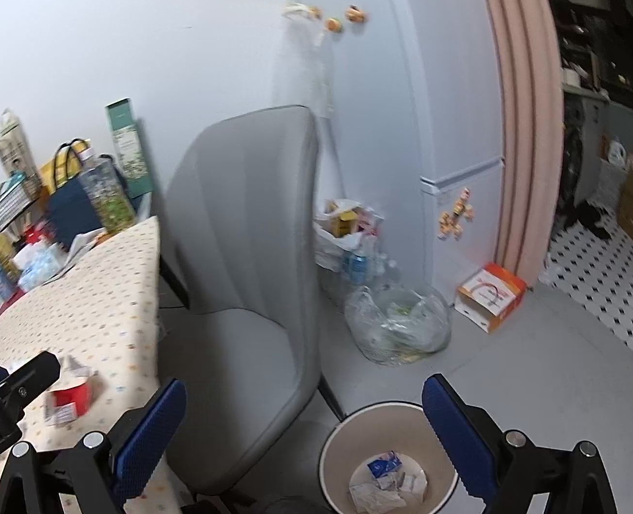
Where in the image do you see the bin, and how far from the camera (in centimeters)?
(388,464), 56.2 centimeters

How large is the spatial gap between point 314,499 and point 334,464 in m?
0.364

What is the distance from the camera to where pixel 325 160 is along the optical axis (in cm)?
124.3

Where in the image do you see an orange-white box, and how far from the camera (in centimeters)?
(493, 297), 103.1 centimeters

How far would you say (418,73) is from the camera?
65.6cm

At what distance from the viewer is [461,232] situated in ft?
3.211

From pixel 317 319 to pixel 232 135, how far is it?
0.433 meters

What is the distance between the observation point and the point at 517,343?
3.076 feet

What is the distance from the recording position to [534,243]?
97.1 centimetres

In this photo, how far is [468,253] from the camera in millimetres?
1060

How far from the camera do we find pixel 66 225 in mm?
599

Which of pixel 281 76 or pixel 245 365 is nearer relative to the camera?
pixel 245 365

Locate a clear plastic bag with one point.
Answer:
(398, 327)

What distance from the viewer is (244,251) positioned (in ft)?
2.185

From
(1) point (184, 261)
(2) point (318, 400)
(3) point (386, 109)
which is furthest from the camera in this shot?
(2) point (318, 400)

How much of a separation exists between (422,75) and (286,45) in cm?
57.9

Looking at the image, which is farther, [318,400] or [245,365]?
[318,400]

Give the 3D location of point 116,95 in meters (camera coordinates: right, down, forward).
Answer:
(-0.688, -0.603, 0.769)

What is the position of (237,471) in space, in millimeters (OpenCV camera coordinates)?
(-139, 378, 419)

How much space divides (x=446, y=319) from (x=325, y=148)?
2.723 feet
